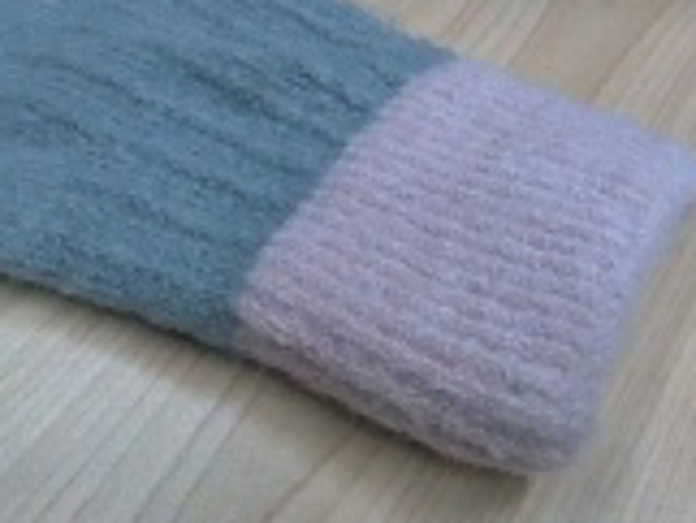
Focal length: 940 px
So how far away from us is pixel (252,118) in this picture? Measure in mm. 175 mm.
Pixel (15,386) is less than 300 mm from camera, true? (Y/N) Y.
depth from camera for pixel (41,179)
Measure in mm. 160 mm.
